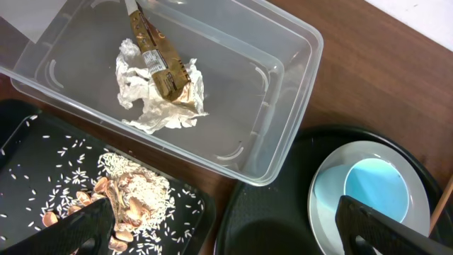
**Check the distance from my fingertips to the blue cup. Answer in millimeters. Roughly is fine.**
259

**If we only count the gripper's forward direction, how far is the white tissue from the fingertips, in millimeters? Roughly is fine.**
172

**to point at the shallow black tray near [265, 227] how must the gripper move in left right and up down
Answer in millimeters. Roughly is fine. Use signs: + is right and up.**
51, -184

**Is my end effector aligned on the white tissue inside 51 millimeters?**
No

